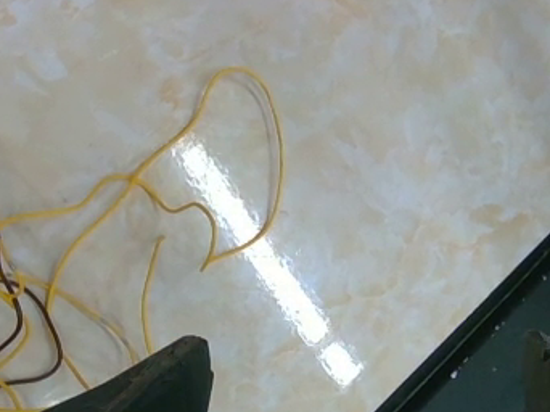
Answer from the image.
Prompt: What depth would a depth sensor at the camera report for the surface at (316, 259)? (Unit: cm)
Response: 35.1 cm

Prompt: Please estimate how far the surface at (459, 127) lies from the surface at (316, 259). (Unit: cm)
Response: 13.5 cm

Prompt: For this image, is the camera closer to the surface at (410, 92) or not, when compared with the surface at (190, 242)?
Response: nope

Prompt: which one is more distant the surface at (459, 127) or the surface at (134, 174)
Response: the surface at (459, 127)

